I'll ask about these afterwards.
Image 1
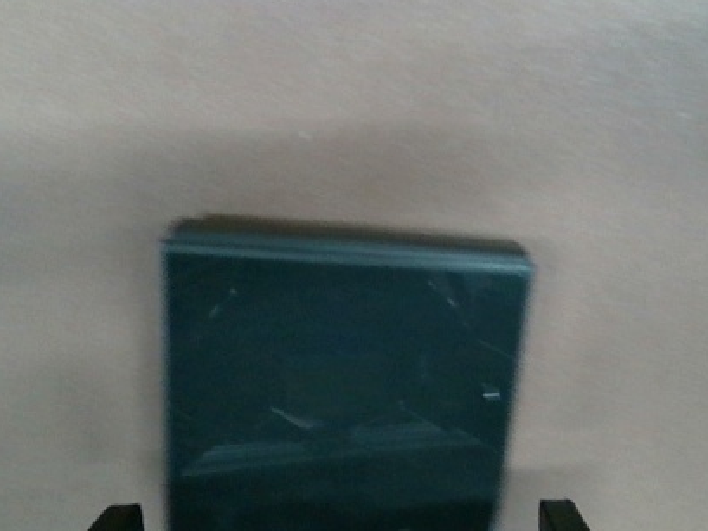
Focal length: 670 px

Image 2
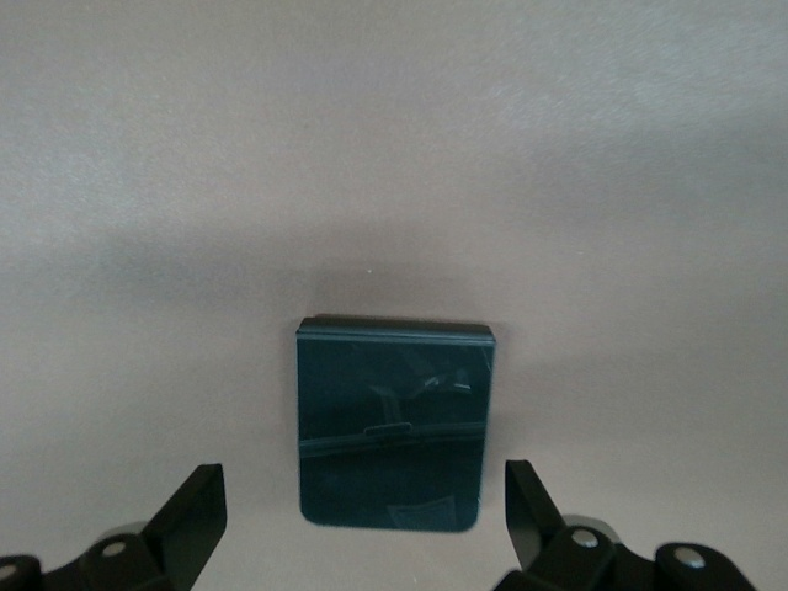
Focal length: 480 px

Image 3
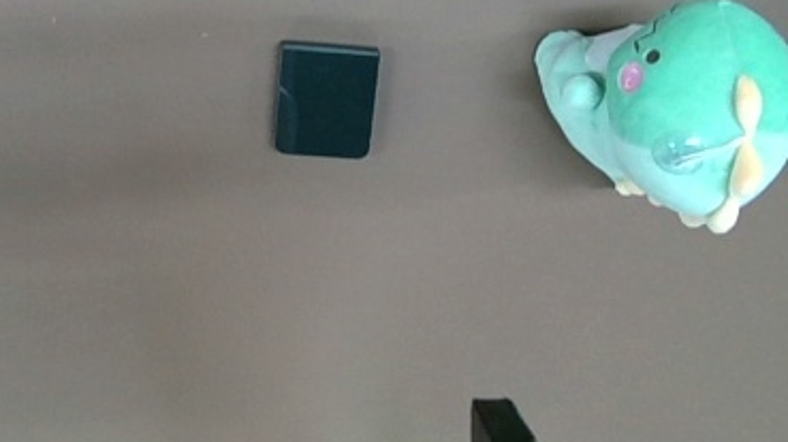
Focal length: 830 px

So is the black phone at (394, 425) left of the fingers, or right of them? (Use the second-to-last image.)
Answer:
Confirmed: right.
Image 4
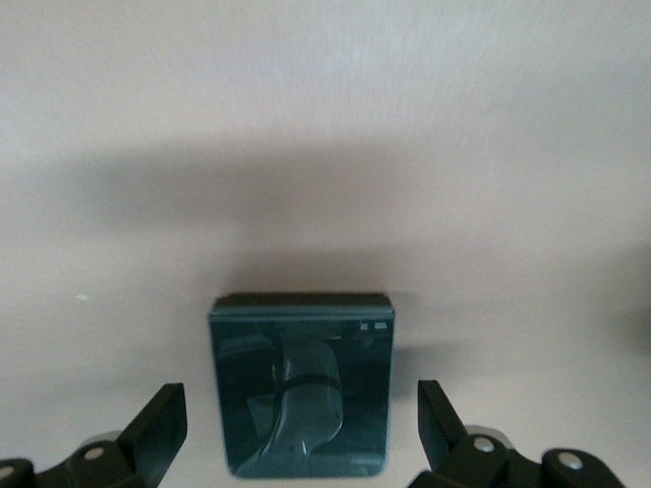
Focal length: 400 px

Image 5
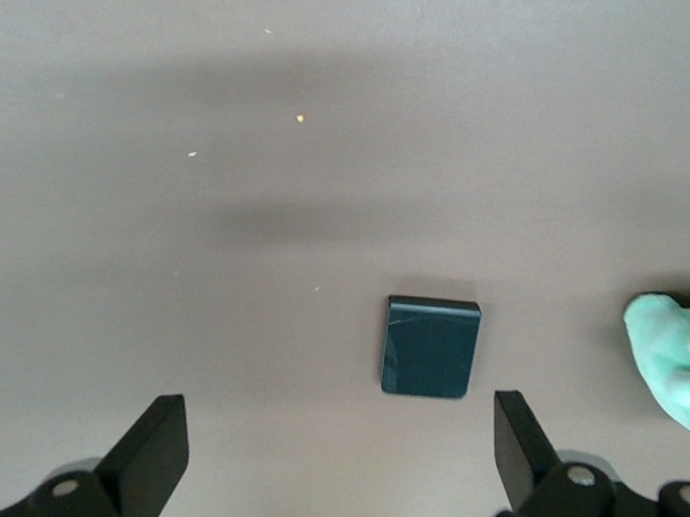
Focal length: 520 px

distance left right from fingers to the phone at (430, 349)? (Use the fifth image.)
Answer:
56 mm to the right, roughly.
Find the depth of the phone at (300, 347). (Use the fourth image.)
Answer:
Maybe 150 mm.
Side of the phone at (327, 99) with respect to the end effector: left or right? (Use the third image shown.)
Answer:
The phone at (327, 99)? right.
